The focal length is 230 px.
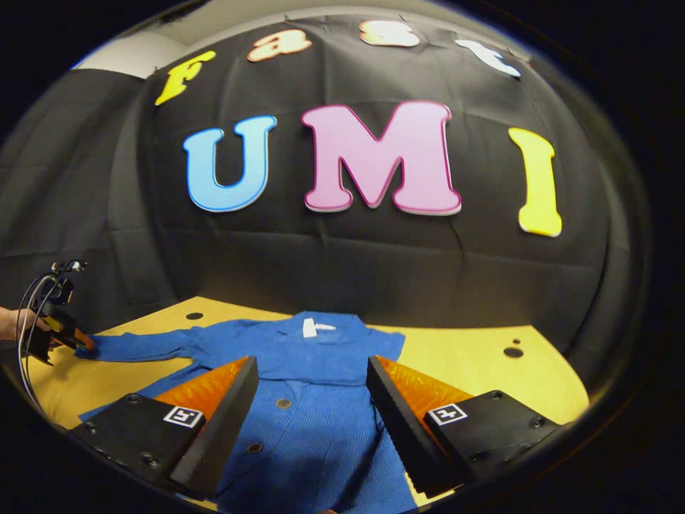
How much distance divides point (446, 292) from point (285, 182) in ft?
1.638

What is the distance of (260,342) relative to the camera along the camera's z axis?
0.441m

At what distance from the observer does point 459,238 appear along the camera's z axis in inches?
18.65

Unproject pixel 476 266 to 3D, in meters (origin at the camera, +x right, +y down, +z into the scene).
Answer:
(0.324, 0.023, 0.481)

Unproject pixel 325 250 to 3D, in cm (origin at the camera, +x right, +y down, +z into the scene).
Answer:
(-4.0, -1.9, 55.2)

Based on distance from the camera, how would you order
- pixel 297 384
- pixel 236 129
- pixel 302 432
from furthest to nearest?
pixel 236 129 → pixel 297 384 → pixel 302 432

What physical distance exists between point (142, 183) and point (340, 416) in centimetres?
99.9

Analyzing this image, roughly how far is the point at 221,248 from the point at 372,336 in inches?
19.71

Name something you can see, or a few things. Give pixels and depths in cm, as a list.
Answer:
- blue ribbed-knit jacket (307,421): 22.9 cm
- white label (311,328): 52.3 cm

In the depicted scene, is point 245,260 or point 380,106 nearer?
point 380,106

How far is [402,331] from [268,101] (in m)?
0.798

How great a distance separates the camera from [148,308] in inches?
24.73

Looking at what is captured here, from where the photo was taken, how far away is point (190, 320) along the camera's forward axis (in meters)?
0.502

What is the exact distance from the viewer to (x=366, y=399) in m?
0.279

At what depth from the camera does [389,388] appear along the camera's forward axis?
99mm

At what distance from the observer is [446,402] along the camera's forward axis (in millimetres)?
76

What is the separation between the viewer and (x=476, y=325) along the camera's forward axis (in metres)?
0.520
